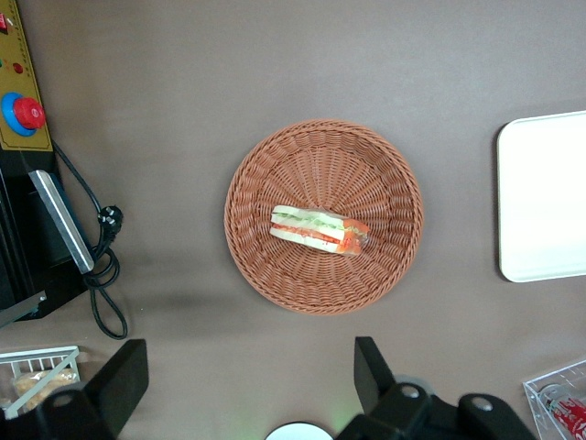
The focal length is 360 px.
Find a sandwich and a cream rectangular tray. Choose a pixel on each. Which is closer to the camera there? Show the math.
Sandwich: at (318, 229), depth ≈ 48.0 cm
Cream rectangular tray: at (545, 201), depth ≈ 57.0 cm
Depths: 48.0 < 57.0
Closer: sandwich
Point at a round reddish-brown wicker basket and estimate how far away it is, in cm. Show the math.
Position in the image: (321, 156)
Opposite edges: (223, 217), (423, 217)
Size in pixels = 423 − 223 = 200 px
Real size ≈ 29.6 cm
Depth = focal length × real size ÷ size in pixels = 360 × 29.6 ÷ 200 = 53.3 cm
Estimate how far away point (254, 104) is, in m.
0.55
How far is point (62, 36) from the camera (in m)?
0.53
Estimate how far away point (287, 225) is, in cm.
53.4
